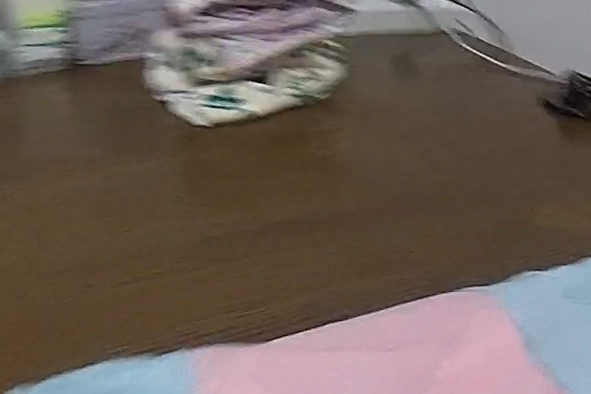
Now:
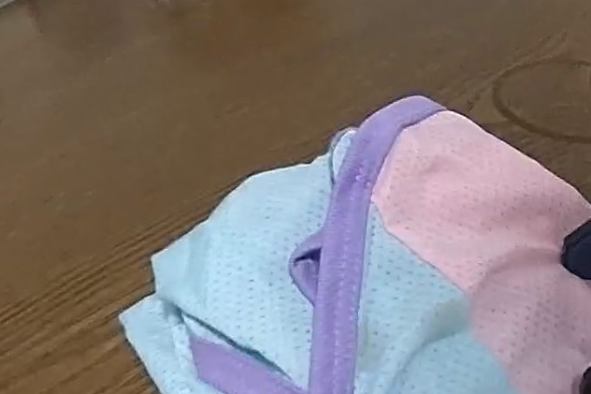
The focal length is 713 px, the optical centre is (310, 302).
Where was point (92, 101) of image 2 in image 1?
[59, 213]
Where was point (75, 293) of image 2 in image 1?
out of view
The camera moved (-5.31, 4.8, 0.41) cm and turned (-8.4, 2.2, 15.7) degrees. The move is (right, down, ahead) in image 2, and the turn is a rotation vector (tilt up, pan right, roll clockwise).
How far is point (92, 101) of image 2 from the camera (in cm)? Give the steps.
Match in image 1: (59, 213)
Lens distortion: too large to triangulate
Depth by eye ≈ 36.9 cm
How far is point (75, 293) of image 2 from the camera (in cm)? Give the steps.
Match in image 1: out of view, so can't triangulate
Depth by eye ≈ 25.4 cm
